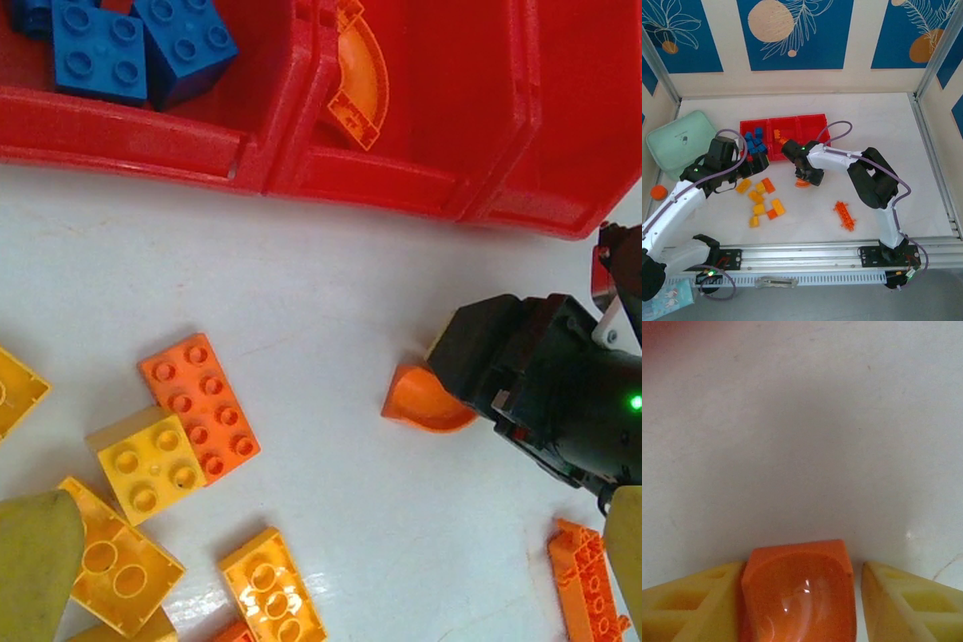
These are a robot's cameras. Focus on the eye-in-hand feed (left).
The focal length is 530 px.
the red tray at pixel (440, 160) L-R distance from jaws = 57 millimeters right
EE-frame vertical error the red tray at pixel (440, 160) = 25 millimeters up
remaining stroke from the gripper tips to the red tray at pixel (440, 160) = 237 millimeters
